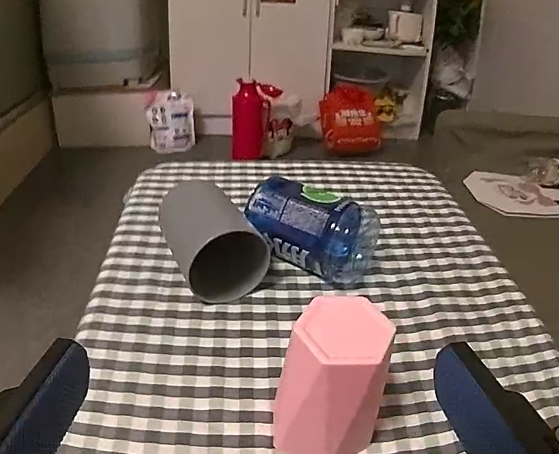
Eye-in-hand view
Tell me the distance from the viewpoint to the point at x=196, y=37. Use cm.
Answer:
approx. 174.4cm
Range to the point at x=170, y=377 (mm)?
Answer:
approx. 291mm
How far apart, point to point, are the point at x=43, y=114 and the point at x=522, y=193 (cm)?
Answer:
approx. 188.1cm
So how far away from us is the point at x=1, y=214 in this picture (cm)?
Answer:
approx. 136.0cm
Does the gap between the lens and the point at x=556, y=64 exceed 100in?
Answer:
no
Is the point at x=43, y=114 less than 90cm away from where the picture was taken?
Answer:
no
